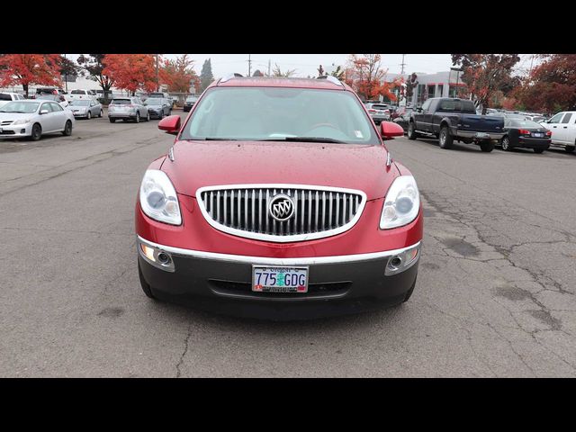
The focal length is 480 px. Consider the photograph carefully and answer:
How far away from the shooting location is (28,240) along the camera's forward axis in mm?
5445

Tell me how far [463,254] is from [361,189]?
9.15ft

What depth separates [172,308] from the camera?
12.3 ft

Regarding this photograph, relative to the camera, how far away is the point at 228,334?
11.1 ft

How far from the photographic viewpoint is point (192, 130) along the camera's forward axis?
4324mm

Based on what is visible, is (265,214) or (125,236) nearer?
(265,214)

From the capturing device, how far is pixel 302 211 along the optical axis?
310 centimetres

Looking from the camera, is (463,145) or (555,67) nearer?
(463,145)

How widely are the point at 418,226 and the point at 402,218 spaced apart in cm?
18

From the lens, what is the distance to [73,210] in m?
7.04

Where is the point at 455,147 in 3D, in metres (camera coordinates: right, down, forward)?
(7.21, -2.96, 20.75)

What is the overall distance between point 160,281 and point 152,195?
1.97ft

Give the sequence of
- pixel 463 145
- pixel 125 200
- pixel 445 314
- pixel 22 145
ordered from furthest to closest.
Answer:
1. pixel 463 145
2. pixel 22 145
3. pixel 125 200
4. pixel 445 314

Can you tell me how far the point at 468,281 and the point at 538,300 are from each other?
2.05ft

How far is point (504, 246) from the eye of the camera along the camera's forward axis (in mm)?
5902

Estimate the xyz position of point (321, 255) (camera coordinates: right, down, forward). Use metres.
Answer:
(0.21, 0.25, 3.03)

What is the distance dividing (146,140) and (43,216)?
44.1 feet

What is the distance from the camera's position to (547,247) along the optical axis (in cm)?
588

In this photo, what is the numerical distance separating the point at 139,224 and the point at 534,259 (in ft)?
14.1

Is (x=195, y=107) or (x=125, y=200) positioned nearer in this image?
(x=195, y=107)

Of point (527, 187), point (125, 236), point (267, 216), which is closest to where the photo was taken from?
point (267, 216)

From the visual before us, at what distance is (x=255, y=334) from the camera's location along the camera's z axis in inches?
134

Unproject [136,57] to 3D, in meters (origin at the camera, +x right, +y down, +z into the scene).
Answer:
(-14.64, -15.33, 46.62)
